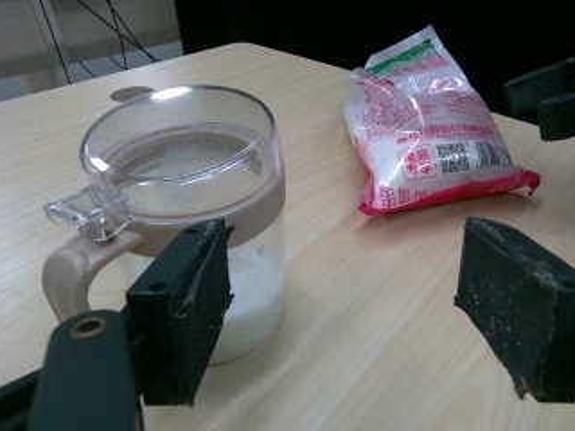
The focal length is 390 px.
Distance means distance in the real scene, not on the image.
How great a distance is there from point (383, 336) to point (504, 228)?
0.443 ft

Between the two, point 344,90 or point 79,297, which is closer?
point 79,297

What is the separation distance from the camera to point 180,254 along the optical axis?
8.2 cm

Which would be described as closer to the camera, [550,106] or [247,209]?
[247,209]

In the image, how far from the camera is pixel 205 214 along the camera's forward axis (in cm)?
14.1

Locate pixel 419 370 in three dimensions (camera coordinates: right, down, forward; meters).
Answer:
(0.066, 0.078, 0.191)

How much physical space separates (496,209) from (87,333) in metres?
0.302

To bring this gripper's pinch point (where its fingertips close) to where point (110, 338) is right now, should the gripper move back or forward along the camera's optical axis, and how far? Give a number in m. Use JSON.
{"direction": "back", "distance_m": 0.048}

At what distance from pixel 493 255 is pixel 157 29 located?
1.756 meters

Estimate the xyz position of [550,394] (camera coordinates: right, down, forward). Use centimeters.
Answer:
(4.9, 3.4, 6.9)

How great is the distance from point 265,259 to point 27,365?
131mm

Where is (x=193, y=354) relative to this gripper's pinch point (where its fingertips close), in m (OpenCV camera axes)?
(-0.036, 0.019, -0.036)

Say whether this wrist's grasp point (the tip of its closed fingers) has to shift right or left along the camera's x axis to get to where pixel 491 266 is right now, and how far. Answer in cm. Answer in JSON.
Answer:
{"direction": "right", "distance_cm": 2.8}

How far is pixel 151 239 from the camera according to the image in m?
0.141

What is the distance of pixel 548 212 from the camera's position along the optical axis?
29.2 cm

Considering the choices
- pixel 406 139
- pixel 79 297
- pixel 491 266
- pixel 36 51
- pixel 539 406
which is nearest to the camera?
pixel 491 266

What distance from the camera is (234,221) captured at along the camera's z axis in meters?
0.143

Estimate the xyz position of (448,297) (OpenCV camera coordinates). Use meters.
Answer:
(0.097, 0.049, 0.228)

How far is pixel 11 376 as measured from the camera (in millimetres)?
193

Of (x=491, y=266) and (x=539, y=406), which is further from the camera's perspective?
(x=539, y=406)

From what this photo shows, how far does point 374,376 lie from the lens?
189 millimetres

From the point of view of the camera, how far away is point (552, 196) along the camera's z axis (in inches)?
12.10

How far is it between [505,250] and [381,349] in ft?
0.450

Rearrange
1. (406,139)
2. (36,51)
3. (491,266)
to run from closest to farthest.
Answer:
(491,266), (406,139), (36,51)

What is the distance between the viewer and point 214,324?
90mm

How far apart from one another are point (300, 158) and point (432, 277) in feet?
0.547

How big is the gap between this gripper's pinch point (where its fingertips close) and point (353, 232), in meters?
0.164
